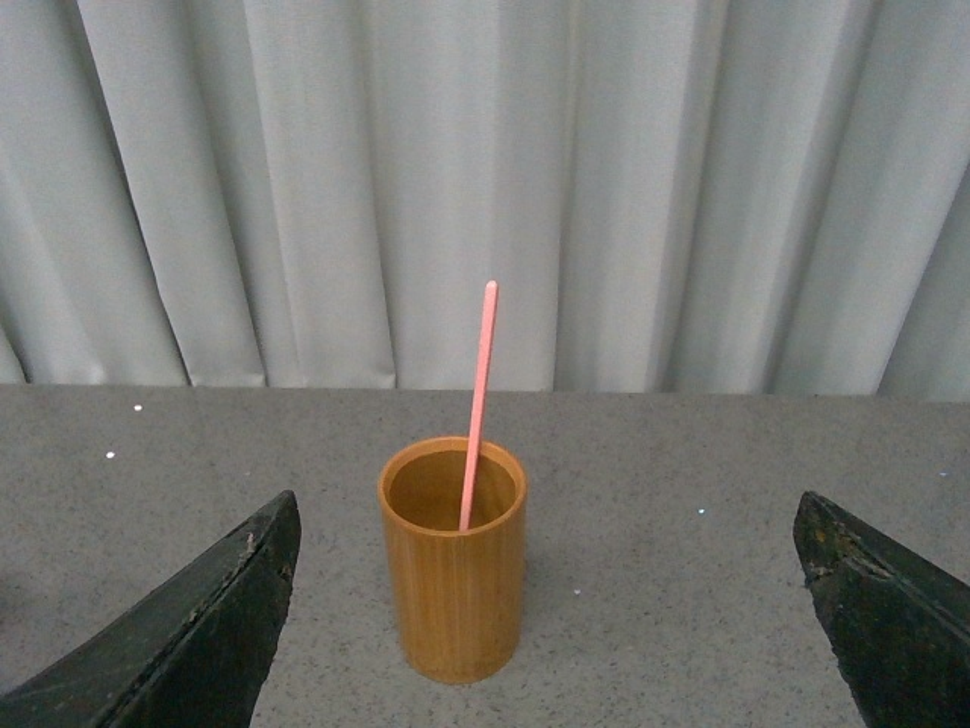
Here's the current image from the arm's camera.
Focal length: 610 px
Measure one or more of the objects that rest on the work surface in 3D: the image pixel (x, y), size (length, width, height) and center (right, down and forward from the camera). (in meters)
1. brown cup: [458, 595]; [0.079, 0.079, 0.129]; [-0.018, 0.123, 0.367] m

